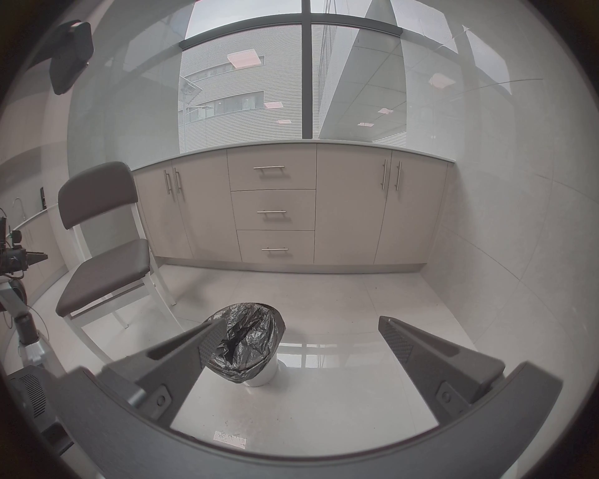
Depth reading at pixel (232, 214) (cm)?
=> 86.9 cm or so.
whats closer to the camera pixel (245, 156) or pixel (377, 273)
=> Pixel (245, 156) is closest.
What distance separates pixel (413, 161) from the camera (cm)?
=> Roughly 68.3 cm from the viewpoint.
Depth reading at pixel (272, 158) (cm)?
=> Looks like 73.2 cm.
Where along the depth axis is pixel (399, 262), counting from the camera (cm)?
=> About 94.6 cm.
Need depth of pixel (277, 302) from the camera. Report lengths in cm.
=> Its depth is about 84.9 cm.
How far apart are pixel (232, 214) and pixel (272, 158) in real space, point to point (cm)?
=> 37.8 cm
